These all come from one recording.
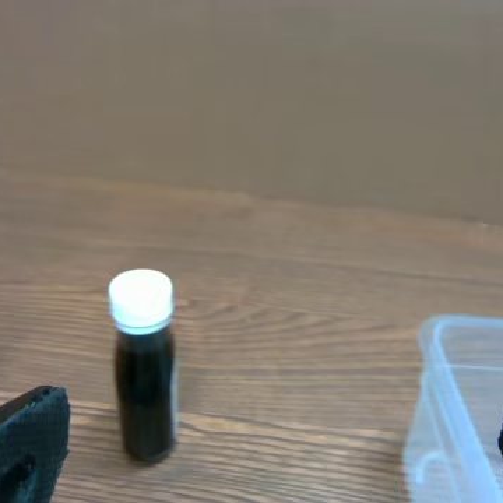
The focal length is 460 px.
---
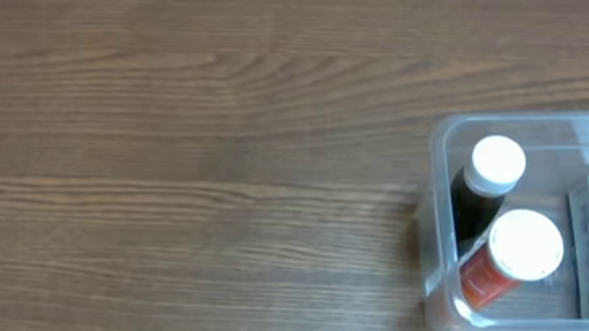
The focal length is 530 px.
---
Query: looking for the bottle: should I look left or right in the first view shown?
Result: Left
